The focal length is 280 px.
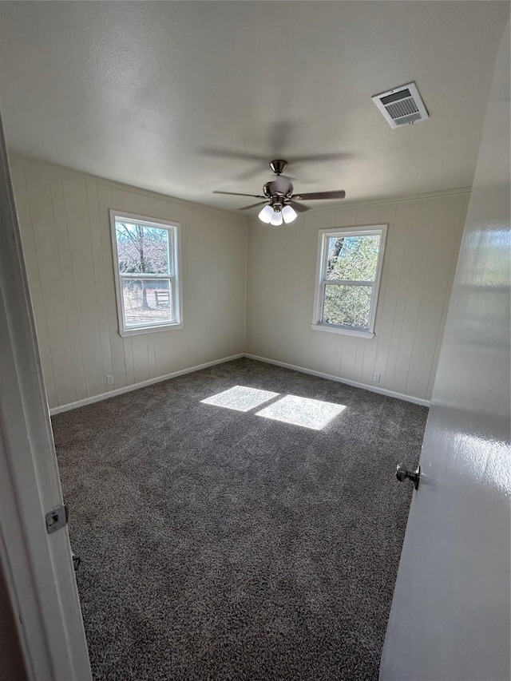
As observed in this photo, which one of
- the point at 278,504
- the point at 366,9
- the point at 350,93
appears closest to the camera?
the point at 366,9

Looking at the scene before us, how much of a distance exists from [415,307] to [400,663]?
3243mm

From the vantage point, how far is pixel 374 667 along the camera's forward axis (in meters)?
1.12

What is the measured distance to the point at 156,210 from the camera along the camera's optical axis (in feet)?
11.5

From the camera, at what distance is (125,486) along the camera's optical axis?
6.61 ft

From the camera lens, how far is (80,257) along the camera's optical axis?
2.93 meters

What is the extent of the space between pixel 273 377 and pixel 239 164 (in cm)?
278

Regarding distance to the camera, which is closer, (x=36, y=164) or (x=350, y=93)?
(x=350, y=93)

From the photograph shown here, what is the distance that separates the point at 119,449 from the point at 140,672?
158 centimetres

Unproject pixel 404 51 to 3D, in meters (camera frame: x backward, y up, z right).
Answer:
(-1.21, 1.25, 0.65)

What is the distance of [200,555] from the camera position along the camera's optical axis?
5.03 feet

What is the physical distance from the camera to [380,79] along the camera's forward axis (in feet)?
4.54

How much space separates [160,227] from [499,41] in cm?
335

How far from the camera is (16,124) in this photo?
1.85 m

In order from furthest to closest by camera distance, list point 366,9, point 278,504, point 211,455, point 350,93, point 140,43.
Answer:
point 211,455, point 278,504, point 350,93, point 140,43, point 366,9

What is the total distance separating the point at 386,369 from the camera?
145 inches

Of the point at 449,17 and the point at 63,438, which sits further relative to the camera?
the point at 63,438

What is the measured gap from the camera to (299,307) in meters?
4.34

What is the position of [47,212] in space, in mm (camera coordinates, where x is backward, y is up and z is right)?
(-2660, 1221, -1988)

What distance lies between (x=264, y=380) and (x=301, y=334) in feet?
3.15

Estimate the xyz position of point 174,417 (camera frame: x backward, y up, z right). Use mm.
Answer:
(-2998, -826, -873)

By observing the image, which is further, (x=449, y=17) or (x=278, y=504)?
(x=278, y=504)

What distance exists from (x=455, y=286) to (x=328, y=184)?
2.51m
